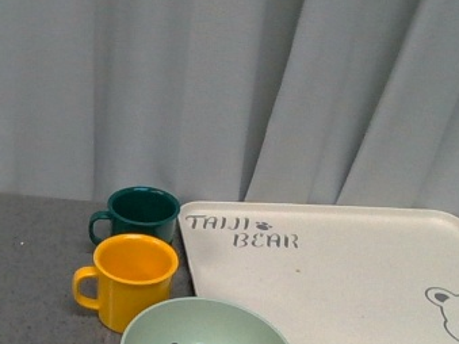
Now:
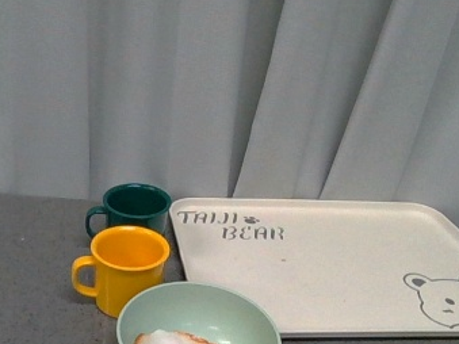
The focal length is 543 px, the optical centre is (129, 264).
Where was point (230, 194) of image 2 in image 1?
[242, 197]
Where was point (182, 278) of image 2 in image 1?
[190, 290]
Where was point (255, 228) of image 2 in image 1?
[267, 235]
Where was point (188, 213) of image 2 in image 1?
[198, 217]
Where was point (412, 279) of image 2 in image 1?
[434, 294]
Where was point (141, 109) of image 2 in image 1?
[150, 107]
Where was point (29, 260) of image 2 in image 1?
[28, 267]
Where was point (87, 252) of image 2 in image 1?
[89, 261]
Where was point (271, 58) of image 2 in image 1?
[289, 56]
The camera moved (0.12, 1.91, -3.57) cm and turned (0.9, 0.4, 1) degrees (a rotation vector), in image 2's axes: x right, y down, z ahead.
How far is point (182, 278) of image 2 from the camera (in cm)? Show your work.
Same point in image 1: (190, 290)
Lens distortion: small
Without the rotation = (190, 290) rotated by (-0.9, -0.4, -1) degrees = (187, 297)
Shift in y = 297 - 278 = 19 px
Pixels from centre = 297 - 264 = 33 px
Depth = (focal length × move down - pixels from centre × move ahead) / shift = (543 × 1.91 - 33 × (-3.57)) / 19 = (1037.13 - (-117.81)) / 19 = 1154.94 / 19 = 60.8 cm
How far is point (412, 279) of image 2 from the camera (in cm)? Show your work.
Same point in image 1: (434, 294)
Lens distortion: small
Without the rotation = (434, 294) rotated by (-0.9, -0.4, -1) degrees = (430, 297)
Shift in x = 430 - 412 = 18 px
Pixels from centre = 430 - 129 = 301 px
Depth = (focal length × move right - pixels from centre × move ahead) / shift = (543 × 0.12 - 301 × (-3.57)) / 18 = (65.16 - (-1074.57)) / 18 = 1139.73 / 18 = 63.3 cm
